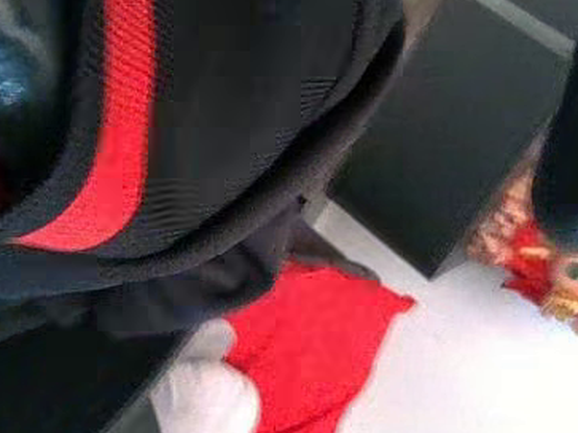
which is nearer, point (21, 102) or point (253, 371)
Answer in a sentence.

Between point (253, 371) and point (21, 102), the nearer to the camera turns out to be point (21, 102).

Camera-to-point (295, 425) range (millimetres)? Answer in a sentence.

The camera's distance to point (295, 425) comes out to 862 mm.

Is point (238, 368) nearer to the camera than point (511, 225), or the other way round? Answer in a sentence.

In the comparison between point (511, 225) and point (238, 368), the closer to the camera is point (238, 368).

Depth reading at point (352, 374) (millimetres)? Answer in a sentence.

Seen from the camera, point (352, 374) lies at a depth of 883 mm.

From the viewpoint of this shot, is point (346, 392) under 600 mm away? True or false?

false

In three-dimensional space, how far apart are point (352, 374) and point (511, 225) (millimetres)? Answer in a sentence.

The Euclidean distance from point (352, 374) to point (511, 225) measures 426 mm.

